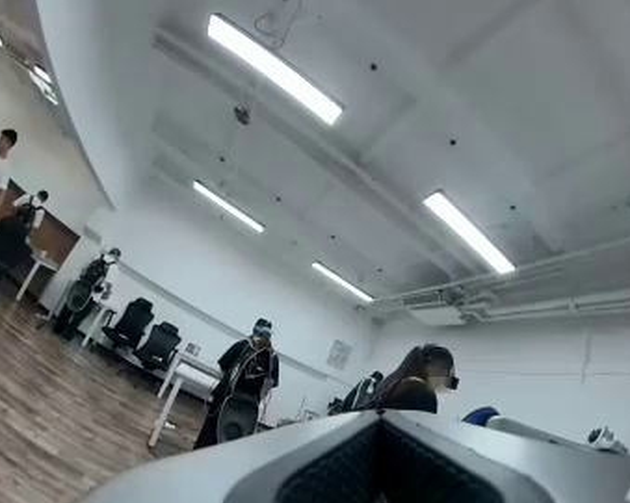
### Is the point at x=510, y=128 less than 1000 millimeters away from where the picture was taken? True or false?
false

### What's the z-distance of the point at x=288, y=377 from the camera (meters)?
5.307 meters

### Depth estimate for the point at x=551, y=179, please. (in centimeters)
225.1 centimeters

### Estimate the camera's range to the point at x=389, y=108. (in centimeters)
266.6 centimeters

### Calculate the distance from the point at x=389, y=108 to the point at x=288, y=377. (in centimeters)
495.6 centimeters

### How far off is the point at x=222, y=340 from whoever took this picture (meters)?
5.167 meters

